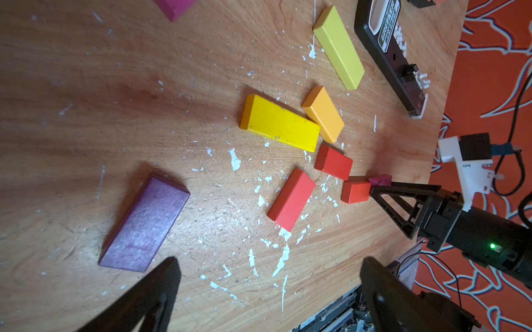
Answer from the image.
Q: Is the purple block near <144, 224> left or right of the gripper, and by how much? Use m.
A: Around 0.083m left.
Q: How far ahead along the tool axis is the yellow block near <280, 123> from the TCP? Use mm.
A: The yellow block near <280, 123> is 110mm ahead.
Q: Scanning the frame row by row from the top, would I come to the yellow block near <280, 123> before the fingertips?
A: Yes.
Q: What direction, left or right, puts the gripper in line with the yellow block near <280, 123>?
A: Should be right.
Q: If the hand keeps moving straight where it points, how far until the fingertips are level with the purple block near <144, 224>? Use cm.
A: 3.1cm in the pointing direction.
